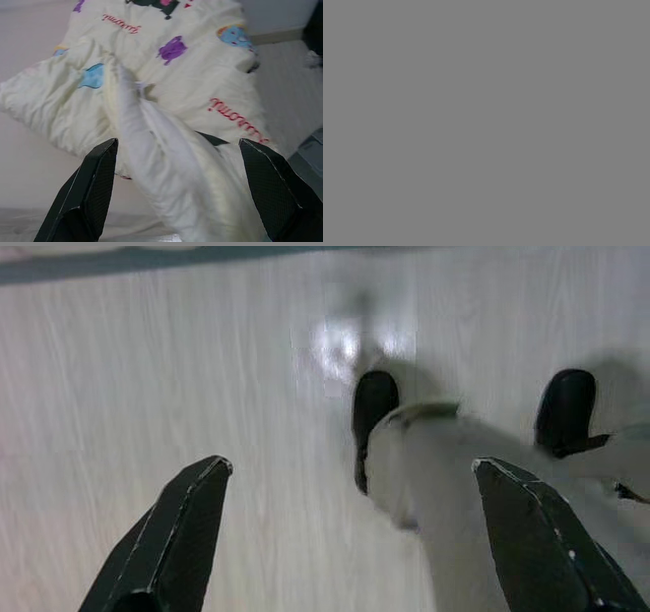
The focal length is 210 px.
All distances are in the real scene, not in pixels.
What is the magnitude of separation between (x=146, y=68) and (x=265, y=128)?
1.038 feet

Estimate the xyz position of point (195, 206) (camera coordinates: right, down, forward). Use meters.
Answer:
(0.051, 0.132, 0.305)

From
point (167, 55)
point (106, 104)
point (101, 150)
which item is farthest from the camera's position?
point (167, 55)

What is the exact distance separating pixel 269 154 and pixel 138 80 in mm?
454

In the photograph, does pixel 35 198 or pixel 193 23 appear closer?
pixel 35 198

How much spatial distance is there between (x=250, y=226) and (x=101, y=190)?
0.282 meters

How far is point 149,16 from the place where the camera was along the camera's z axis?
2.147 ft

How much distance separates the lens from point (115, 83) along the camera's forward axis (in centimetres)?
38.2

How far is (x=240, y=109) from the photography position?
38.6 cm

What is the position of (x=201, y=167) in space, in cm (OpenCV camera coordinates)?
(6.6, 8.0, 32.9)

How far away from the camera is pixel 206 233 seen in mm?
291

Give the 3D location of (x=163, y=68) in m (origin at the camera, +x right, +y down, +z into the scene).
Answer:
(0.007, -0.122, 0.510)

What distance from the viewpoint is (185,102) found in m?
0.430

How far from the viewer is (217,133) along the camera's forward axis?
1.202ft

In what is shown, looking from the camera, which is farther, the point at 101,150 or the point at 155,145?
the point at 155,145

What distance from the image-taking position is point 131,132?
0.338m

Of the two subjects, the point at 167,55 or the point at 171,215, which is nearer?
the point at 171,215

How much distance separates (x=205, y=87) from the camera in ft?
1.433

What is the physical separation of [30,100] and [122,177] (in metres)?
0.236

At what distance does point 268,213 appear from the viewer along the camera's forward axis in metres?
0.085

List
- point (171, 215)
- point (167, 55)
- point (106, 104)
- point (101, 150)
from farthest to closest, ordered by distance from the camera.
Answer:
point (167, 55)
point (106, 104)
point (171, 215)
point (101, 150)

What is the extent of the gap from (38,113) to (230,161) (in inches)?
14.55

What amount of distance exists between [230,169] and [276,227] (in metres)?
0.258
